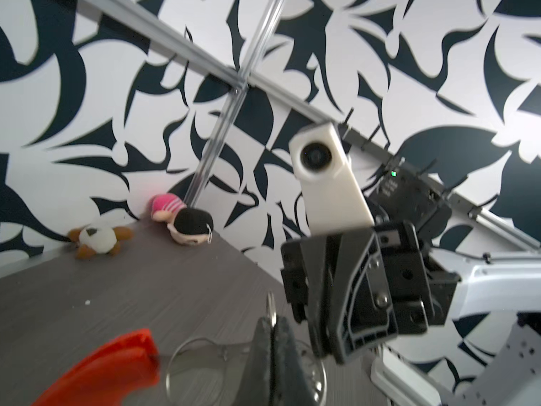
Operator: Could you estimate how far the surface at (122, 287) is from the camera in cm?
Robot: approx. 45.6 cm
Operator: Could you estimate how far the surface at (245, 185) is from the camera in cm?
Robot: approx. 78.8 cm
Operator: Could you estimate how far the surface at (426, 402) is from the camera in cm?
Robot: approx. 56.2 cm
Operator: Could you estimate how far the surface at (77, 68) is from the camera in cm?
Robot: approx. 34.4 cm
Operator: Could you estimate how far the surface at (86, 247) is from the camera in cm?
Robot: approx. 46.2 cm
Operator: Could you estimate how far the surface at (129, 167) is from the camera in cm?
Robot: approx. 53.4 cm
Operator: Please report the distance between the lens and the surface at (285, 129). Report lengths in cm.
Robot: approx. 71.6 cm
